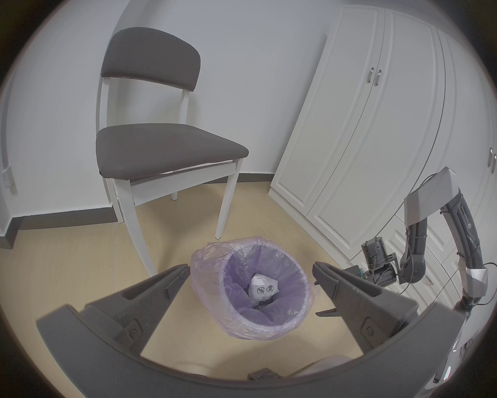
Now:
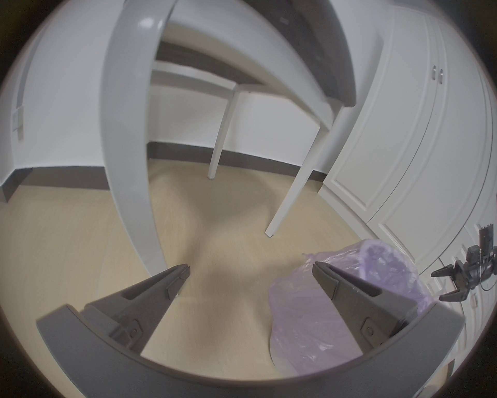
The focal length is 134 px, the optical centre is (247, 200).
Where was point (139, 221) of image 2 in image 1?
[142, 248]
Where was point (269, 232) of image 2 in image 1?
[217, 235]
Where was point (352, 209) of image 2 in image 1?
[293, 205]
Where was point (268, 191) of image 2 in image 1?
[220, 201]
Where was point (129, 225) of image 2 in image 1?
[139, 250]
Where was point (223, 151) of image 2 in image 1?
hidden
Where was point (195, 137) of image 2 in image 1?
hidden
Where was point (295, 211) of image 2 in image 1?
[241, 215]
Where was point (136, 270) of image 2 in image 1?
[136, 273]
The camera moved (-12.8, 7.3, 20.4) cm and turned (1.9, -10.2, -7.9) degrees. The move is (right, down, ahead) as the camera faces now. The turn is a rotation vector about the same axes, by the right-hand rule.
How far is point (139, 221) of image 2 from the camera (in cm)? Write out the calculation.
Match in image 1: (142, 248)
Lens distortion: too large to triangulate
Estimated depth ≈ 7.8 cm
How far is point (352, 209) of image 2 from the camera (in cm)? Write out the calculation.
Match in image 1: (293, 205)
Lens distortion: too large to triangulate
Estimated depth ≈ 65.9 cm
